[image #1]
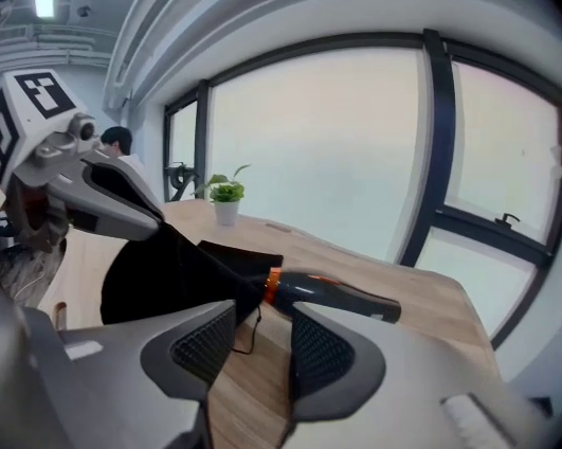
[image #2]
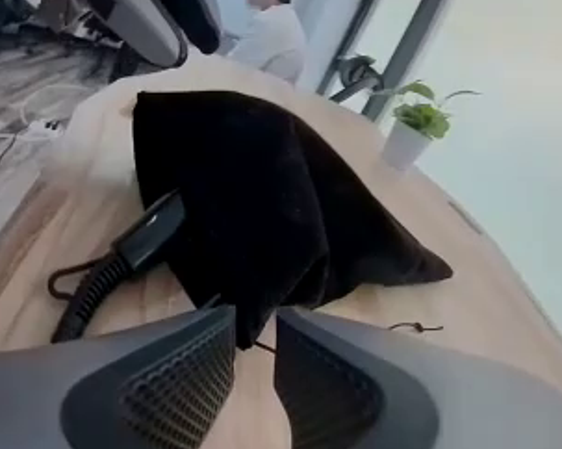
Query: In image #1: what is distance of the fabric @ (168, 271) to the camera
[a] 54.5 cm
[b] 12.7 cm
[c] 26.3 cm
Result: [b] 12.7 cm
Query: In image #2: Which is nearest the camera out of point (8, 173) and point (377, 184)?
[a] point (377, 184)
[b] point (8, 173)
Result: [a] point (377, 184)
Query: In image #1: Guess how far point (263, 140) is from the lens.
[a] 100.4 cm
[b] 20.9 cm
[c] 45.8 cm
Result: [a] 100.4 cm
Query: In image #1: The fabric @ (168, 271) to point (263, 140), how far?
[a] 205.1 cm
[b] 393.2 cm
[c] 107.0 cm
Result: [c] 107.0 cm
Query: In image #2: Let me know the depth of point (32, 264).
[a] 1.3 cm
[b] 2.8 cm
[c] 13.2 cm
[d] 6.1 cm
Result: [c] 13.2 cm
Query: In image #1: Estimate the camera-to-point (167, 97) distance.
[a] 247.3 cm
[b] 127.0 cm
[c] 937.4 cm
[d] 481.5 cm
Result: [b] 127.0 cm
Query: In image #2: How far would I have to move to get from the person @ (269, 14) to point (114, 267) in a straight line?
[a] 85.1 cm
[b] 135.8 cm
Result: [b] 135.8 cm
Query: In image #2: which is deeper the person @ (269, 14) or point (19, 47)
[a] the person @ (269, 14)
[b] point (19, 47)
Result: [b] point (19, 47)
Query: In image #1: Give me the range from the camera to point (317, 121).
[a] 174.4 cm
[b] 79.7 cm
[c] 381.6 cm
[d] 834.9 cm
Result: [b] 79.7 cm
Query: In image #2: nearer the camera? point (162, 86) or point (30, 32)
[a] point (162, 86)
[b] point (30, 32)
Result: [a] point (162, 86)
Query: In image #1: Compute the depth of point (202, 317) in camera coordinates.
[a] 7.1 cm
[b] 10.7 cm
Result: [a] 7.1 cm
